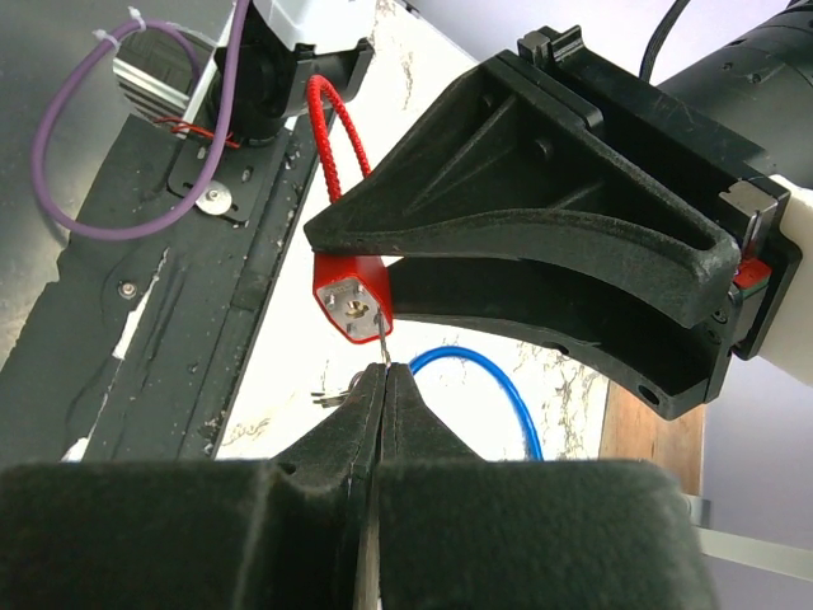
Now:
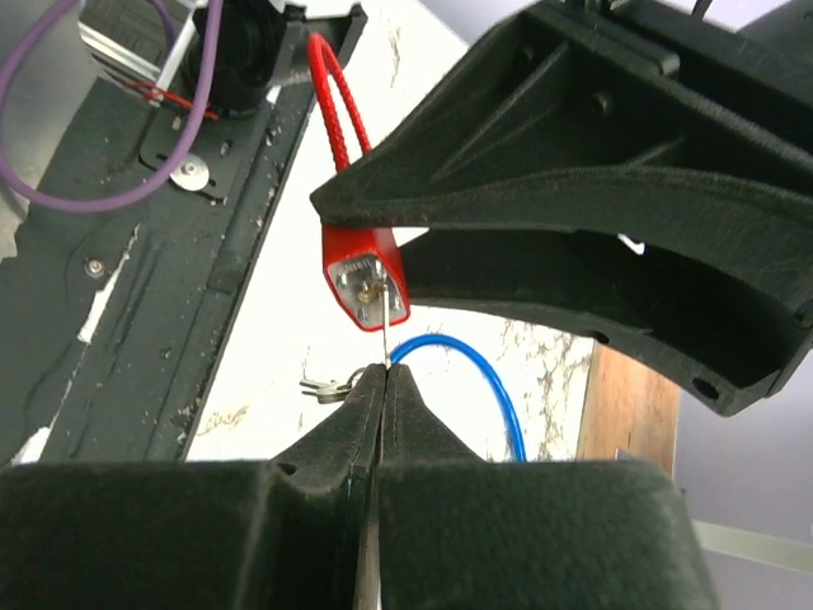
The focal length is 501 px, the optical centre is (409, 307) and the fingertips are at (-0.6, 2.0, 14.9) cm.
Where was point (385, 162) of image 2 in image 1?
[366, 197]
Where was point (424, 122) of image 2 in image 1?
[400, 162]
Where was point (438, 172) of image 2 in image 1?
[409, 207]
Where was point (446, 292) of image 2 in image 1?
[426, 309]
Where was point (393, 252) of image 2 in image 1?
[375, 275]
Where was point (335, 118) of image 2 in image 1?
[330, 155]
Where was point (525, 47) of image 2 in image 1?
[485, 96]
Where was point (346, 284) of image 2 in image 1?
[334, 303]
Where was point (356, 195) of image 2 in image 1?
[340, 227]
